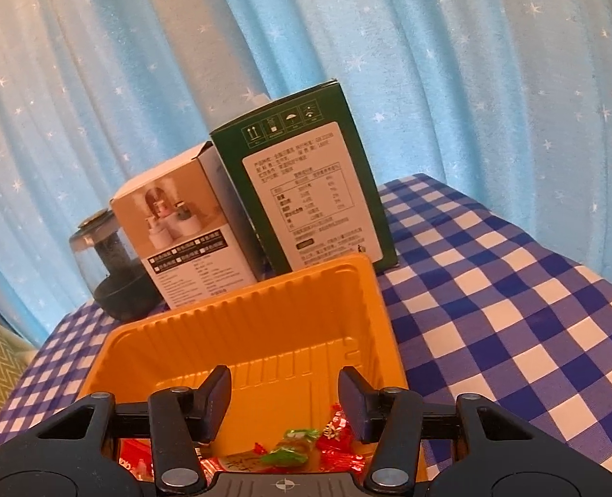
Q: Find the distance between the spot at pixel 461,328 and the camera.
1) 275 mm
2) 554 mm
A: 1) 275 mm
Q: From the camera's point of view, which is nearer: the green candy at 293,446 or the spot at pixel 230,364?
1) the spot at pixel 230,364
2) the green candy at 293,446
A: 2) the green candy at 293,446
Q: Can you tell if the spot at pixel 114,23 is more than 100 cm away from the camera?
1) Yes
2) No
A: 2) No
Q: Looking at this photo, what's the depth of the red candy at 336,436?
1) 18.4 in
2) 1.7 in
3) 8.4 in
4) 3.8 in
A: 3) 8.4 in
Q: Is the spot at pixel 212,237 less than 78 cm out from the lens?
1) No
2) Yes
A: 2) Yes
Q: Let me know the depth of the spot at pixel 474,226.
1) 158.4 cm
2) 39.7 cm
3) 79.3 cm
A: 2) 39.7 cm
